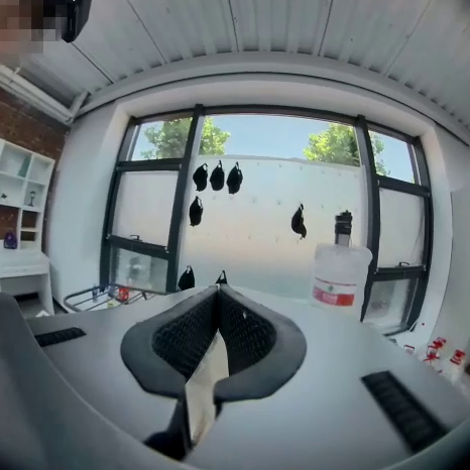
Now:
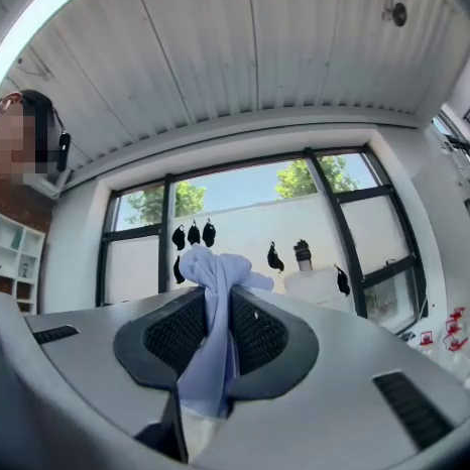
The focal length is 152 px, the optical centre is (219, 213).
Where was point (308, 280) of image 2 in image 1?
[342, 257]
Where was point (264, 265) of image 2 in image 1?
[287, 227]
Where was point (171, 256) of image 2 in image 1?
[189, 196]
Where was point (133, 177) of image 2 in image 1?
[158, 103]
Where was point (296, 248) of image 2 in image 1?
[338, 218]
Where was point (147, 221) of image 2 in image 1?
[164, 156]
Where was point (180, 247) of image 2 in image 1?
[200, 187]
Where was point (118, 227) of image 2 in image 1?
[134, 157]
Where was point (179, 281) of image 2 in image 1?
[193, 224]
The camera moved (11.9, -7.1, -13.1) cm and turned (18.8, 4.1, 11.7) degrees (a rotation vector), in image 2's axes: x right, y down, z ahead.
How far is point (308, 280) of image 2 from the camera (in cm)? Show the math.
In image 1: (342, 257)
Lens distortion: too large to triangulate
Estimated depth ≈ 62.9 cm
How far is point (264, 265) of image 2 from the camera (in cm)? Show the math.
In image 1: (287, 227)
Lens distortion: small
Without the rotation = (287, 227) rotated by (-18.8, -4.1, -11.7) degrees = (285, 265)
Parallax in x = 285 - 264 = 21 px
Pixels from centre = 285 - 219 = 66 px
Depth = (focal length · move right - pixels from centre · move ahead) / parallax = (152 · 11.9 - 66 · (-13.1)) / 21 = (1808.8 - (-864.6)) / 21 = 2673.4 / 21 = 127.3 cm
